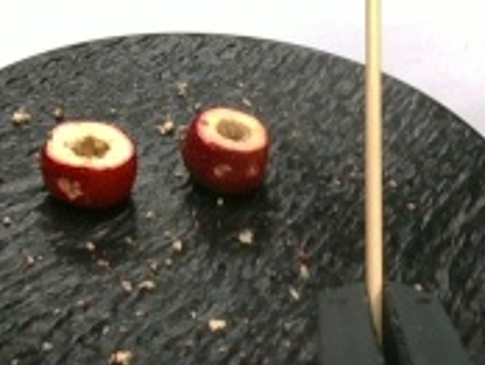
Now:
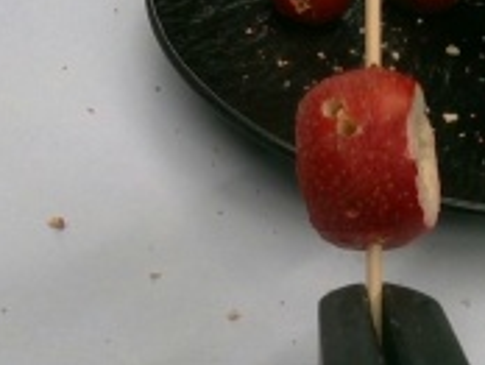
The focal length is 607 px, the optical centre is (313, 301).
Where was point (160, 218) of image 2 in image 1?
out of view
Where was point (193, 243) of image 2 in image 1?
out of view
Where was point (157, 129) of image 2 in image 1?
out of view
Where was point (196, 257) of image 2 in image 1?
out of view
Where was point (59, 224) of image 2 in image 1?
out of view
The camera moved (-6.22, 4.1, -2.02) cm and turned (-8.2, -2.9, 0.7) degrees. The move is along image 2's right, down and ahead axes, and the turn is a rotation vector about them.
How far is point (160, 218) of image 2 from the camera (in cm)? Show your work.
Same point in image 1: out of view, so can't triangulate
Estimated depth ≈ 17.0 cm
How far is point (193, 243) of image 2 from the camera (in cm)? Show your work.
Same point in image 1: out of view, so can't triangulate
Estimated depth ≈ 16.7 cm
